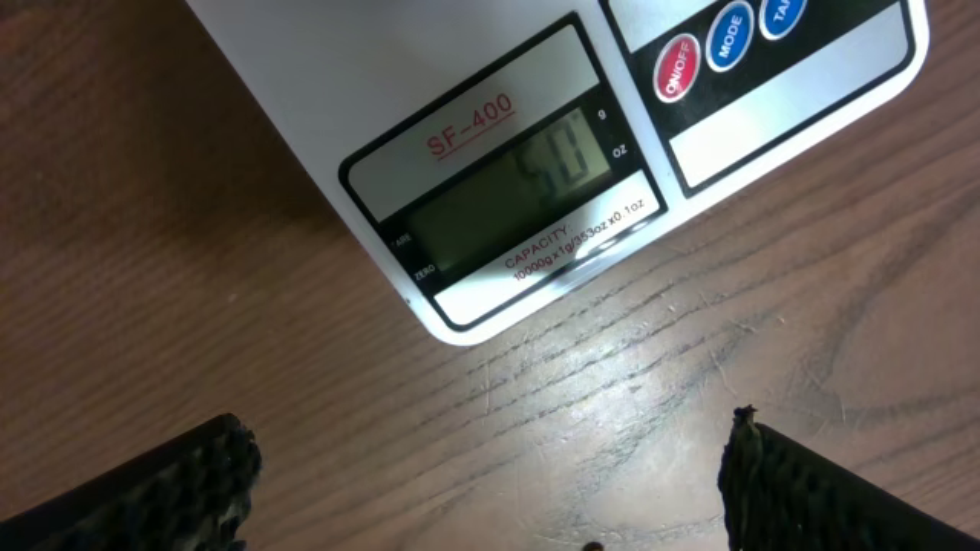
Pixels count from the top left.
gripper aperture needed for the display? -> 0.8 inches
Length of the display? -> 2.1 inches
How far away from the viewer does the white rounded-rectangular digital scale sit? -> 4.8 inches
